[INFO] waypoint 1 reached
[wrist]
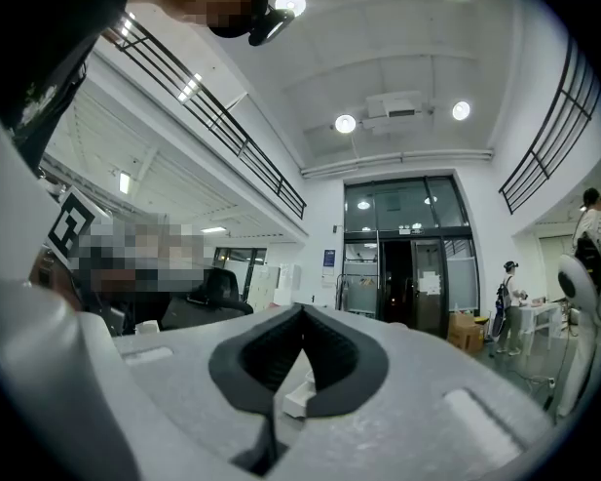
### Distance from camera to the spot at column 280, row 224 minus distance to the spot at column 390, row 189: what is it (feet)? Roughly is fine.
-3

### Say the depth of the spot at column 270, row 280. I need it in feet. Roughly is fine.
13

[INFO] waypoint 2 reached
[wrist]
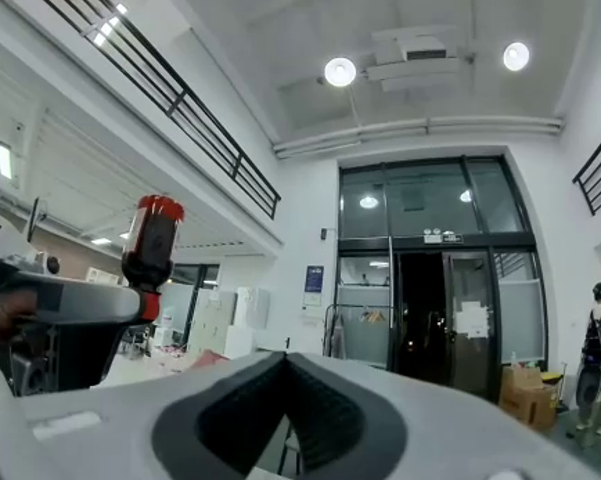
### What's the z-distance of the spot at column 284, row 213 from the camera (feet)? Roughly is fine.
14

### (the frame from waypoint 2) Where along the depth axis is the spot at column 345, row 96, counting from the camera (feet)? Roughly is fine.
14

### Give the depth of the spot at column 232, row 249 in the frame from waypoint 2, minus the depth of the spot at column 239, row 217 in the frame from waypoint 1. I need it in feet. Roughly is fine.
2

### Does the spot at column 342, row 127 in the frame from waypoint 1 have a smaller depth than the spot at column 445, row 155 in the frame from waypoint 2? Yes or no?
Yes.

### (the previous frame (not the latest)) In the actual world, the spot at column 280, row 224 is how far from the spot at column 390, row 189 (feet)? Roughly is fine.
12

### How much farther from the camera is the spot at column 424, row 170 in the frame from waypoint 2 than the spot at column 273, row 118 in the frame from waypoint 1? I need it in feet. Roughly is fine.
3

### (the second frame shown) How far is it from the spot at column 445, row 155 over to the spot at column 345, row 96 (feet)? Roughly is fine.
8

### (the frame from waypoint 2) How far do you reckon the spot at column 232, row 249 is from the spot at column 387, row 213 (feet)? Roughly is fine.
11

